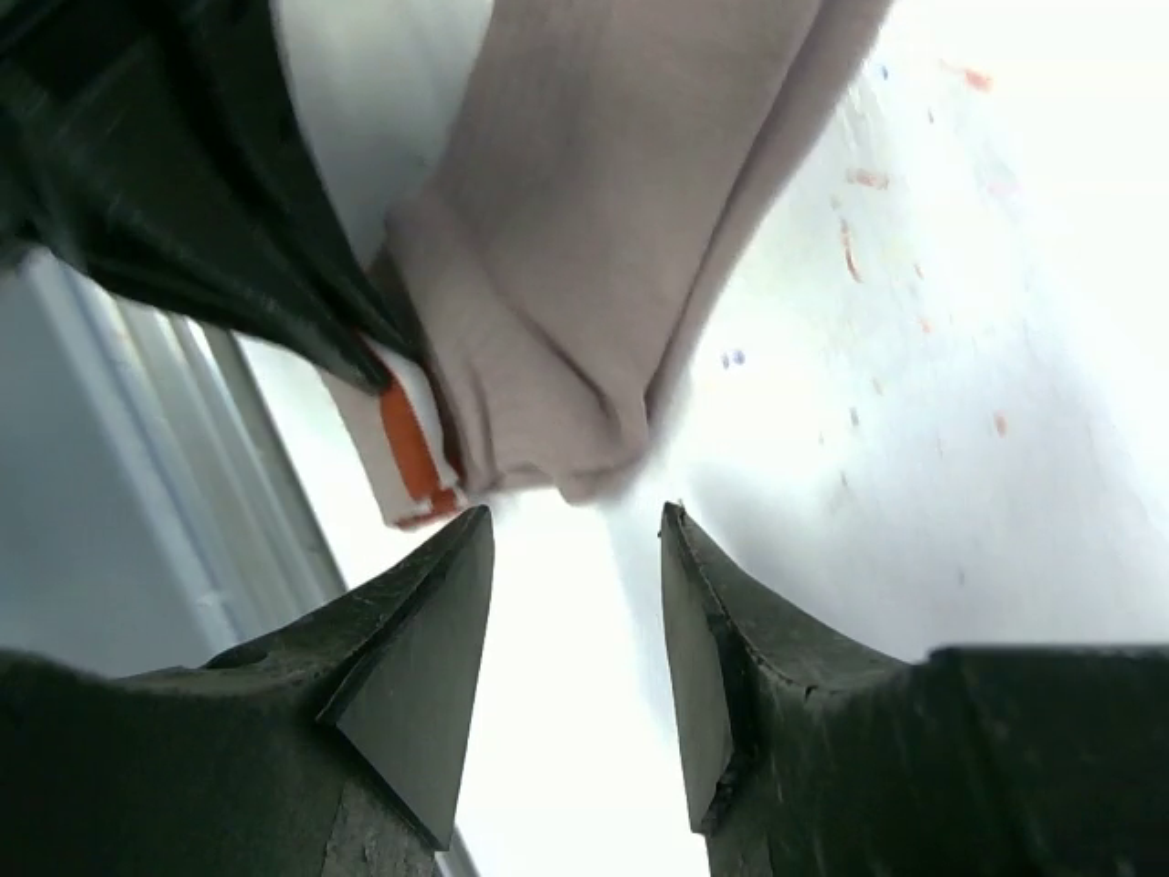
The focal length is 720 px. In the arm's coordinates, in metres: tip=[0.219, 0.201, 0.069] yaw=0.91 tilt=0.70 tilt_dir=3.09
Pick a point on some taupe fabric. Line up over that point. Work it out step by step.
Taupe fabric: pixel (631, 132)
Going straight down, the gripper lands at: (676, 441)
Gap right in the picture: about -0.014 m
Gap up in the picture: about 0.080 m
Picture right, in the arm's axes = (cos(yaw), sin(yaw)) = (cos(0.91), sin(0.91)) = (0.614, 0.790)
Picture up, in the arm's axes = (-sin(yaw), cos(yaw)) = (-0.790, 0.614)
Move = gap right * picture right + gap up * picture up = -0.014 * (0.614, 0.790) + 0.080 * (-0.790, 0.614) = (-0.072, 0.038) m
Goal = tip + move = (0.219, 0.201) + (-0.072, 0.038) = (0.147, 0.239) m
Distance to move = sqrt((-0.072)^2 + 0.038^2) = 0.081 m
Lined up before moving (within 0.02 m)? 0.081 >= 0.02, so no
